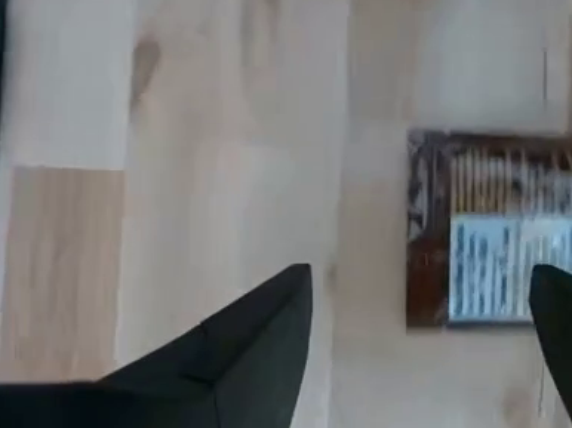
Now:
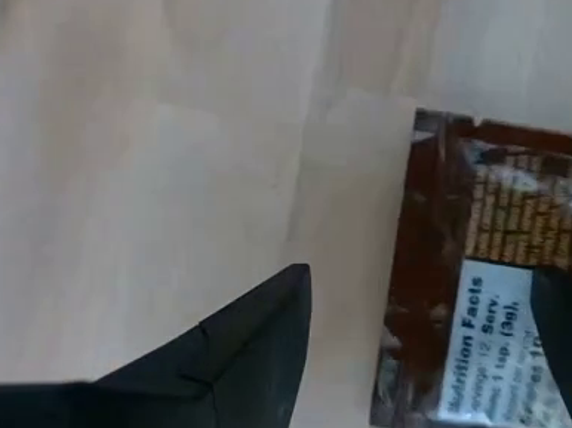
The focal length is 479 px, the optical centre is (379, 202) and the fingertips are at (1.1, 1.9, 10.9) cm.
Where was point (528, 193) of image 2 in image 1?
[483, 170]
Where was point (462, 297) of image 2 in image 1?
[453, 239]
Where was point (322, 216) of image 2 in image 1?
[357, 206]
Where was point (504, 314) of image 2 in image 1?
[480, 245]
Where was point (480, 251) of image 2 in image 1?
[460, 208]
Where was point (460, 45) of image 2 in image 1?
[430, 86]
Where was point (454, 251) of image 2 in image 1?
[444, 212]
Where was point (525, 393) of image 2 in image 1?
[500, 294]
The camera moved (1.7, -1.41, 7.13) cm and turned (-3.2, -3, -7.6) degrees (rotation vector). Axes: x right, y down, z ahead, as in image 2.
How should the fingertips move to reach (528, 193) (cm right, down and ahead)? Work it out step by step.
In image 1: (483, 170)
Lens distortion: small
With the camera's turn undone = (483, 170) rotated by (3.2, 3, 7.6) degrees = (515, 158)
Parallax in y = 158 - 193 = -35 px
Pixels from centre = 158 - 202 = -44 px
Depth = (focal length * move down - pixels from centre * move ahead) / parallax = (479 * (-1.41) - (-44) * 7.13) / (-35) = (-675.39 - (-313.72)) / (-35) = -361.67 / (-35) = 10.3 cm
Right of the camera = (x - centre x) * depth / focal length = (528 - 379) * 10.3 / 479 = 3.2 cm
Down from the camera = (y - centre y) * depth / focal length = (193 - 202) * 10.3 / 479 = -0.2 cm
Offset = (right, down, depth) - fingertips = (3.2, -0.2, 10.3) - (1.1, 1.9, 10.9) = (2.1, -2.1, -0.6) cm
Between the fingers? no
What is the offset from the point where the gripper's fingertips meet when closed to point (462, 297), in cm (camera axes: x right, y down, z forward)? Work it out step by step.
In image 1: (453, 239)
Lens distortion: small
With the camera's turn undone = (453, 239) rotated by (3.2, 3, 7.6) degrees = (475, 224)
Parallax in y = 224 - 297 = -73 px
Pixels from centre = 224 - 202 = 22 px
Depth = (focal length * move down - pixels from centre * move ahead) / parallax = (479 * (-1.41) - 22 * 7.13) / (-73) = (-675.39 - 156.86) / (-73) = -832.25 / (-73) = 11.4 cm
Right of the camera = (x - centre x) * depth / focal length = (462 - 379) * 11.4 / 479 = 2.0 cm
Down from the camera = (y - centre y) * depth / focal length = (297 - 202) * 11.4 / 479 = 2.3 cm
Offset = (right, down, depth) - fingertips = (2.0, 2.3, 11.4) - (1.1, 1.9, 10.9) = (0.9, 0.4, 0.5) cm
Between the fingers? yes
